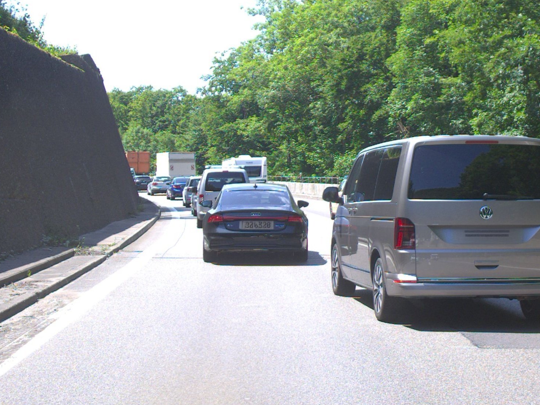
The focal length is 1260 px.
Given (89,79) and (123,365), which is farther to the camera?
(89,79)

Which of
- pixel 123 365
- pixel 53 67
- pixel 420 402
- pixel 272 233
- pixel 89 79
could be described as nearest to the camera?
pixel 420 402

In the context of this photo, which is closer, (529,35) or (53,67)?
(53,67)

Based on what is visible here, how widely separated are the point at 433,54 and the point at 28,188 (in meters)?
45.3

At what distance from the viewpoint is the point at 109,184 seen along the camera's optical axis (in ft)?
119

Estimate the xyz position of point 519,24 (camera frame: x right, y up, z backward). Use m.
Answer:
(10.51, 7.45, -52.99)

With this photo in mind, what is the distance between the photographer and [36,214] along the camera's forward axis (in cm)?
2268

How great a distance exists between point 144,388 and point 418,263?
148 inches

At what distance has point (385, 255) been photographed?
1264cm

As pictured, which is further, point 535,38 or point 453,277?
point 535,38

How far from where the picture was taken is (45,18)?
54.1 m

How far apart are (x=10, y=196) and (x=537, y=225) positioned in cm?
1123

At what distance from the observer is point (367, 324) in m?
13.0

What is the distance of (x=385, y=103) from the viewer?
79.6 meters

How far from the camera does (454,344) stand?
38.2 ft

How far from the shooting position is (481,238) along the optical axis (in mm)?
11672

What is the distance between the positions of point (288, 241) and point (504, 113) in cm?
3229

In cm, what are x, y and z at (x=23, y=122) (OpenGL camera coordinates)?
(-476, 154, -2433)

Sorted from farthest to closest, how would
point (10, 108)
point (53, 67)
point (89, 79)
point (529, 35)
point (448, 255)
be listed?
1. point (529, 35)
2. point (89, 79)
3. point (53, 67)
4. point (10, 108)
5. point (448, 255)

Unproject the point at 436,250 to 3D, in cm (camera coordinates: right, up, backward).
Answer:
(157, -45, -1187)

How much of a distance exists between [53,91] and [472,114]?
36.5m

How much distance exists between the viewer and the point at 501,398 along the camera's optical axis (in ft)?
28.7

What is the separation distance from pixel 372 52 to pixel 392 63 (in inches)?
64.7
